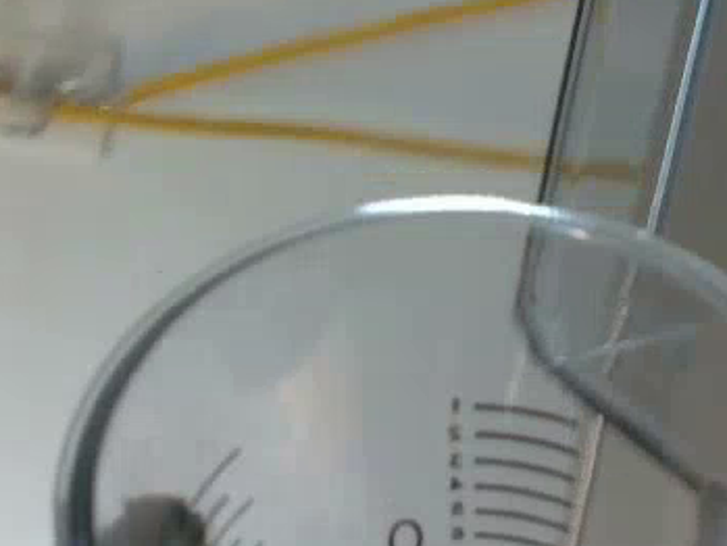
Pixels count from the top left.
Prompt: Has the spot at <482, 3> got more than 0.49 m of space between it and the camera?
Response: yes

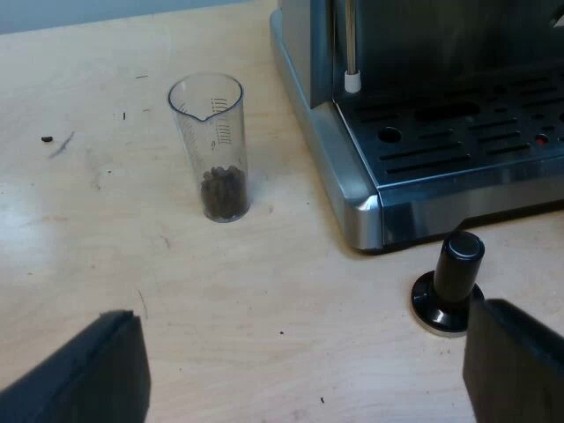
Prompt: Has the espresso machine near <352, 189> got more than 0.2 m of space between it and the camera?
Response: yes

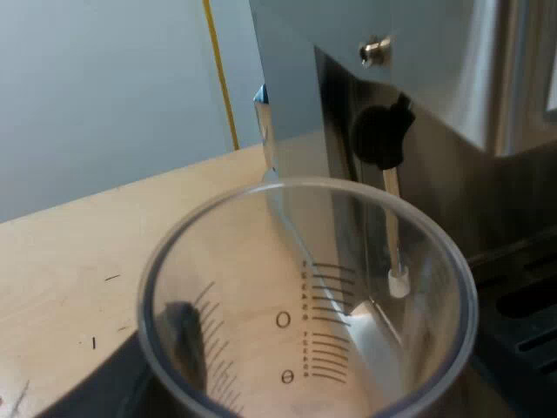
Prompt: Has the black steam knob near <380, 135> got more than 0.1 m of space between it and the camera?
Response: yes

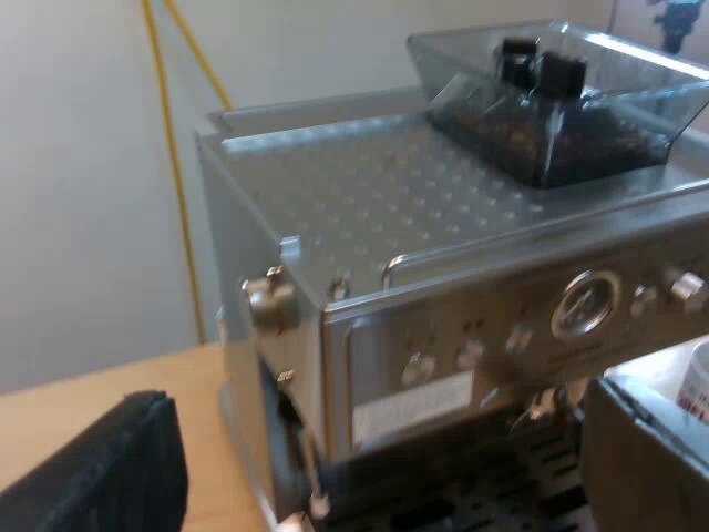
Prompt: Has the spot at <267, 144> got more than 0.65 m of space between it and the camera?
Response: no

